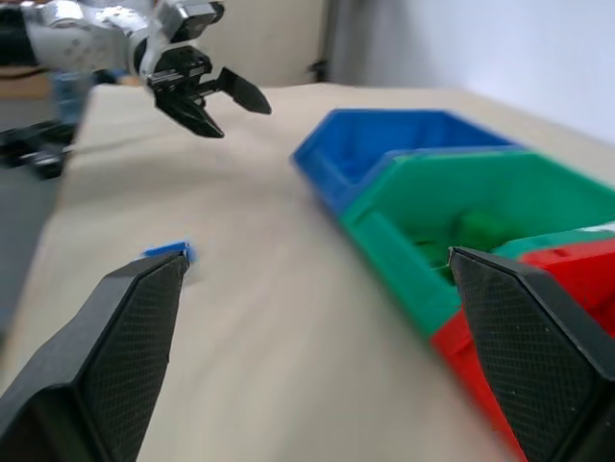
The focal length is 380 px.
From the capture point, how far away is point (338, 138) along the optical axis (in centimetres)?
37.7

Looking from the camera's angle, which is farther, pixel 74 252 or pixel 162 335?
pixel 74 252

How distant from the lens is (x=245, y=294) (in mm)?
261

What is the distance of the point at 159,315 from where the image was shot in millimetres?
82

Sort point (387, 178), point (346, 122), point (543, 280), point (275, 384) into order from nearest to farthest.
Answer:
point (543, 280) < point (275, 384) < point (387, 178) < point (346, 122)

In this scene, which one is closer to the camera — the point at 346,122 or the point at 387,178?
the point at 387,178

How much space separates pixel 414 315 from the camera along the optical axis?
0.716ft

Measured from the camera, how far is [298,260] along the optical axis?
296 millimetres

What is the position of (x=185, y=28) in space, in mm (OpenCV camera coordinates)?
(-101, -174, 326)

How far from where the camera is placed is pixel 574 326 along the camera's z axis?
6.3 cm

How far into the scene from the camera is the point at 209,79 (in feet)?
1.312

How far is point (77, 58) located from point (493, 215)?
16.24 inches

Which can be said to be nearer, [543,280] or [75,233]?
[543,280]

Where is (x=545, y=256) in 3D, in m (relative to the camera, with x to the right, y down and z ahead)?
(0.120, 0.013, 0.186)

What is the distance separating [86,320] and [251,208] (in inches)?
11.71

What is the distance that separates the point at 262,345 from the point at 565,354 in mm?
183

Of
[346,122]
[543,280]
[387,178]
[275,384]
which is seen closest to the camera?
[543,280]

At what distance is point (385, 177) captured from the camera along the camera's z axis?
0.274 m

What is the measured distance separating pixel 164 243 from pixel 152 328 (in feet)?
0.761

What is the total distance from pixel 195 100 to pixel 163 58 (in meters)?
0.048

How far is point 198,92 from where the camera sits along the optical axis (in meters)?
0.387

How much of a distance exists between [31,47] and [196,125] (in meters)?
0.159

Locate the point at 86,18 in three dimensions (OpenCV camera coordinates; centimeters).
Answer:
(-20.0, -19.6, 34.9)
